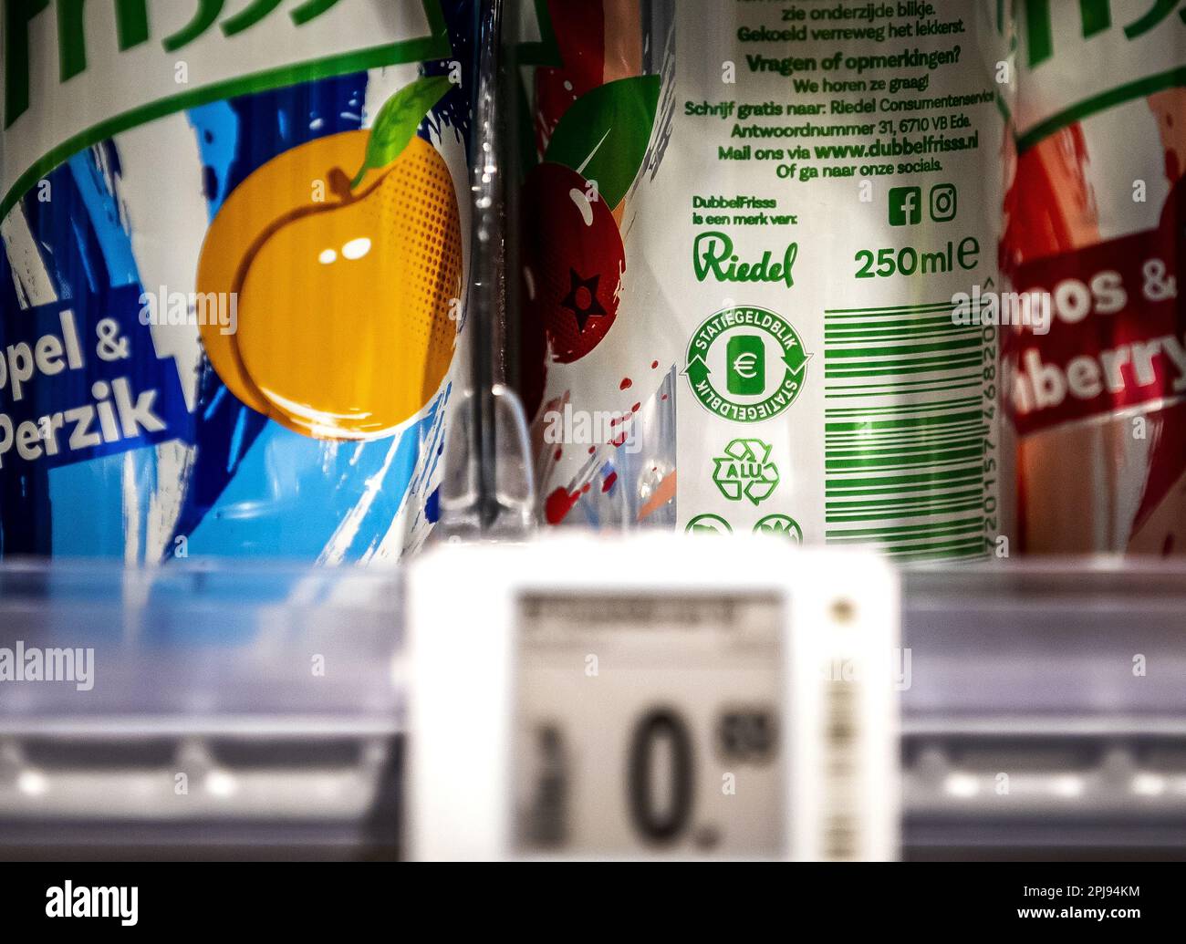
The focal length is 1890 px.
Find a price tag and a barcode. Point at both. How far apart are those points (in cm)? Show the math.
Price tag: at (653, 700), depth ≈ 17.7 cm
Barcode: at (905, 431), depth ≈ 22.2 cm
Difference in the image plane ≈ 4.0 cm
Depth difference = 22.2 - 17.7 = 4.5 cm
Straight-line distance = sqrt(difference in the image plane^2 + depth difference^2) = sqrt(4.0^2 + 4.5^2) = 6.0 cm
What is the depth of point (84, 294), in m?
0.216
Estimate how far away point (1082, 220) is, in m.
0.230
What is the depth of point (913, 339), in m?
0.223
